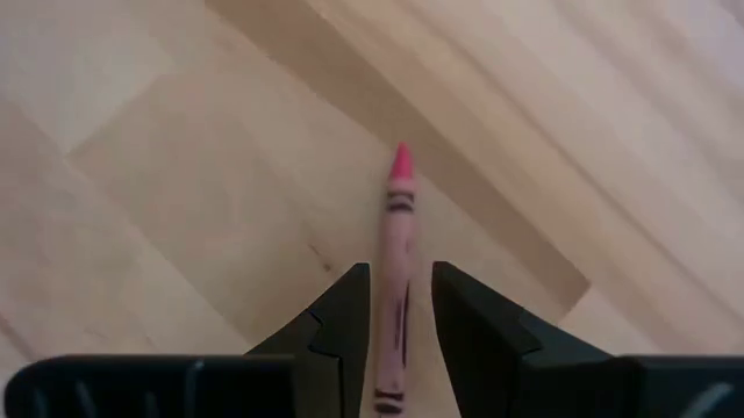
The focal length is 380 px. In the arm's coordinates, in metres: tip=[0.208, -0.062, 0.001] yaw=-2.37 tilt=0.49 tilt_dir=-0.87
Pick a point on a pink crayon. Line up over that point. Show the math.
Pink crayon: pixel (399, 273)
Going straight down, the gripper lands at: (401, 273)
Error right in the image: about -0.001 m
Error up in the image: about 0.001 m
Image right, in the arm's axes = (cos(yaw), sin(yaw)) = (cos(-2.37), sin(-2.37)) = (-0.717, -0.697)
Image up, in the arm's axes = (-sin(yaw), cos(yaw)) = (0.697, -0.717)
Move = error right * image right + error up * image up = -0.001 * (-0.717, -0.697) + 0.001 * (0.697, -0.717) = (0.001, 0.000) m
New position = tip + move = (0.208, -0.062) + (0.001, 0.000) = (0.209, -0.062) m
Distance to move = sqrt(0.001^2 + 0.000^2) = 0.001 m
Lined up already (within 0.02 m)? 0.001 < 0.02, so yes
